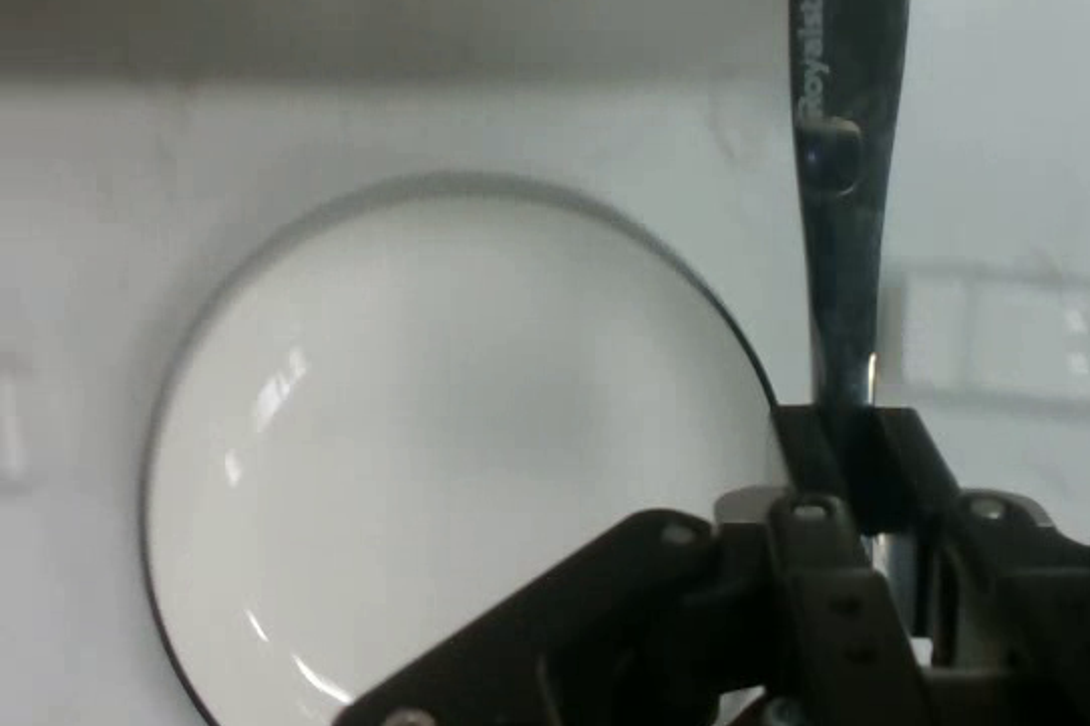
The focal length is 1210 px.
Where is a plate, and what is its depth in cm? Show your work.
Pixel: (453, 377)
Edges: (146, 572), (682, 268)
Span in the image = sqrt((682 - 146)^2 + (572 - 268)^2) = 616 px
Real span ≈ 17.5 cm
Distance from the camera = focal length * real span / span in the image = 1210 * 17.5 / 616 = 34.4 cm
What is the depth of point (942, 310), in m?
0.372
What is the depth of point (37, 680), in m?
0.355
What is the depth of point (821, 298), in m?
0.180
